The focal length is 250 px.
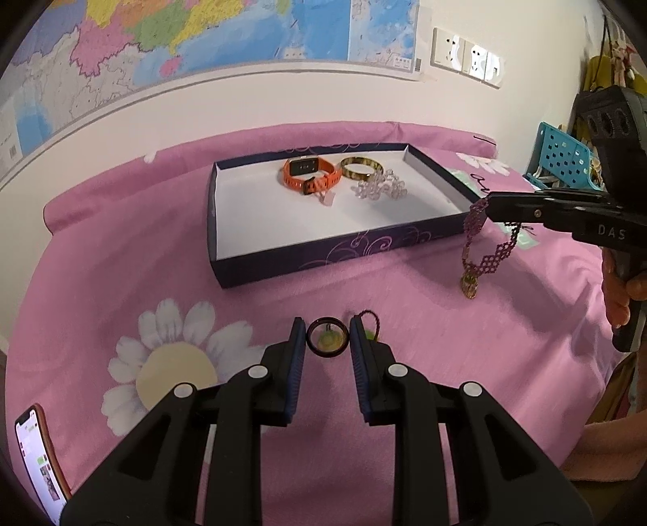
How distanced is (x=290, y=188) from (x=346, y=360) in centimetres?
21.0

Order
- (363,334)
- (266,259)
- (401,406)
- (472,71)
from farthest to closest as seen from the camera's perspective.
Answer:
(472,71), (266,259), (363,334), (401,406)

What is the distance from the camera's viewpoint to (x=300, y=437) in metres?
0.116

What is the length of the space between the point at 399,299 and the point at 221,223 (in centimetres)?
18.5

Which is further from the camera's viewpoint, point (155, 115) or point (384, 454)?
point (155, 115)

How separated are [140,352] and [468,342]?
0.249 metres

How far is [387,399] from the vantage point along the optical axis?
6.9 cm

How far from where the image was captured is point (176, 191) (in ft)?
0.890

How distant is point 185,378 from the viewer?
0.132m

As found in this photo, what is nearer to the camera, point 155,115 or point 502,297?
point 502,297

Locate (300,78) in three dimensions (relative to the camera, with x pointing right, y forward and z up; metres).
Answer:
(-0.040, 0.313, 0.286)

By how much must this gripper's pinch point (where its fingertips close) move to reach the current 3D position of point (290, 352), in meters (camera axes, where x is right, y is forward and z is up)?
(-0.013, -0.039, 0.000)

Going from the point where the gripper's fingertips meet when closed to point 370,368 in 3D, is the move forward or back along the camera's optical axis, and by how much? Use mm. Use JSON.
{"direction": "back", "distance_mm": 50}

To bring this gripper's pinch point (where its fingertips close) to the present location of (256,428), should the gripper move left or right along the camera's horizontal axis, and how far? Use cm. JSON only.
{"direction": "left", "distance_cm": 2.0}

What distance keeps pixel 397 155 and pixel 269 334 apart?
0.335m

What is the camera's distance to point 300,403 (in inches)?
5.15

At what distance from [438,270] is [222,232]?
20.8 centimetres

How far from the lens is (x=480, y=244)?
9.44 inches

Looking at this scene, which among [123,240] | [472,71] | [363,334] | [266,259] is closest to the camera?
[363,334]

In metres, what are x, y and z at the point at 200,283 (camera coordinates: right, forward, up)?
(-0.104, 0.187, -0.018)

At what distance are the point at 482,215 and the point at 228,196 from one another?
262 mm

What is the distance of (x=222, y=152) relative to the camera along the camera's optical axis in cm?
33.3

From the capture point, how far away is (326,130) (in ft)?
1.221

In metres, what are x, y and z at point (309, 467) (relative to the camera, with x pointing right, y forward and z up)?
(-0.009, 0.103, -0.114)

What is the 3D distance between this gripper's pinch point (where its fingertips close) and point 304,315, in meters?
0.047

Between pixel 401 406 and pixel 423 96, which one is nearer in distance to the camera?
pixel 401 406

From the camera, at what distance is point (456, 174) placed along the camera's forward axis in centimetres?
34.3
